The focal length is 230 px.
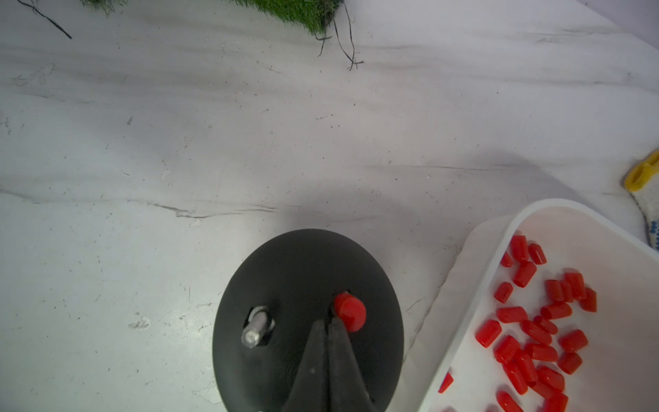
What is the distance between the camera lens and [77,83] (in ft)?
0.774

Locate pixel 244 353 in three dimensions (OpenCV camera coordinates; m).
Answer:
(-0.037, 0.064, 0.104)

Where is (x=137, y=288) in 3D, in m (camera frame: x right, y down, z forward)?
(-0.172, 0.074, 0.211)

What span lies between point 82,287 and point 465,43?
450 millimetres

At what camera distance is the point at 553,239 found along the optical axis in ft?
0.705

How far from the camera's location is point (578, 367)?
211 mm

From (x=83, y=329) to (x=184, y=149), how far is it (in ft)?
0.566

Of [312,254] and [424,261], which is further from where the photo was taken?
[424,261]

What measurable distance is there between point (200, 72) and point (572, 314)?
432mm

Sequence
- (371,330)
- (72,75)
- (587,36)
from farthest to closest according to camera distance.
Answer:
(587,36), (72,75), (371,330)

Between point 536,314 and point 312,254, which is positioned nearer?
point 312,254

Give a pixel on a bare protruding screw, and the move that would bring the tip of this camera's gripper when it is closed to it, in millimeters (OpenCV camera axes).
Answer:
[256, 326], offset (-29, -2, 0)

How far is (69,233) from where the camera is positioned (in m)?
0.215

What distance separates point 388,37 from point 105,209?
33.3cm

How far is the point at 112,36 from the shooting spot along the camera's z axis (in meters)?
0.245

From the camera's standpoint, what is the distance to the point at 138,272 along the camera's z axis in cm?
21.2

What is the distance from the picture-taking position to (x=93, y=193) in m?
0.221

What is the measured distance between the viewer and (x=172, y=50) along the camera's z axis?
0.245 metres

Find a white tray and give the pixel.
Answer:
[499,228]
